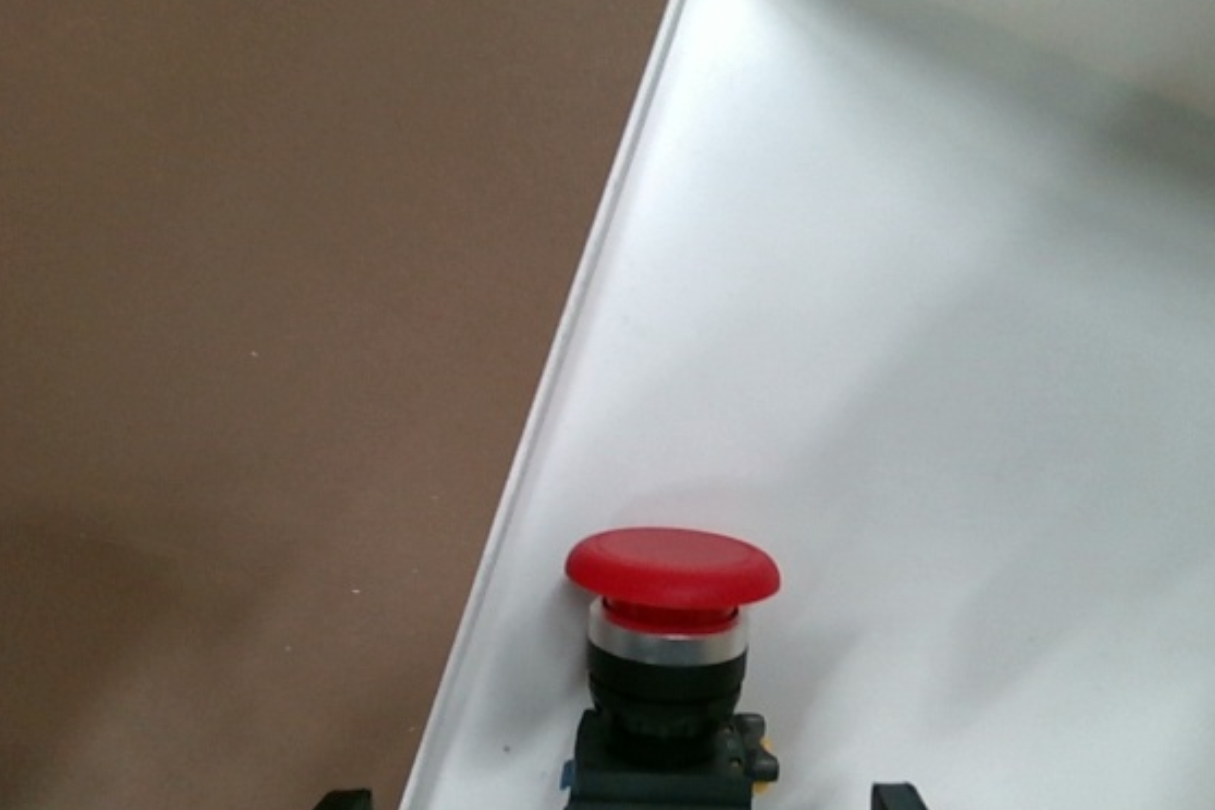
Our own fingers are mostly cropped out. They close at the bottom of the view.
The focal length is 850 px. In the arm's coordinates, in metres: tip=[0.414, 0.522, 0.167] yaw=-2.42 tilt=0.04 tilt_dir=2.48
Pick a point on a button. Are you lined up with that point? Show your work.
Button: pixel (663, 730)
Going straight down, the gripper lands at: (622, 800)
Error right in the image ≈ 0.009 m
Error up in the image ≈ 0.019 m
Image right, in the arm's axes = (cos(yaw), sin(yaw)) = (cos(-2.42), sin(-2.42)) = (-0.751, -0.661)
Image up, in the arm's axes = (-sin(yaw), cos(yaw)) = (0.661, -0.751)
Move = error right * image right + error up * image up = 0.009 * (-0.751, -0.661) + 0.019 * (0.661, -0.751) = (0.006, -0.020) m
New position = tip + move = (0.414, 0.522) + (0.006, -0.020) = (0.420, 0.502) m
Distance to move = sqrt(0.006^2 + (-0.020)^2) = 0.021 m
Lined up (within 0.02 m)? 0.021 >= 0.02, so no
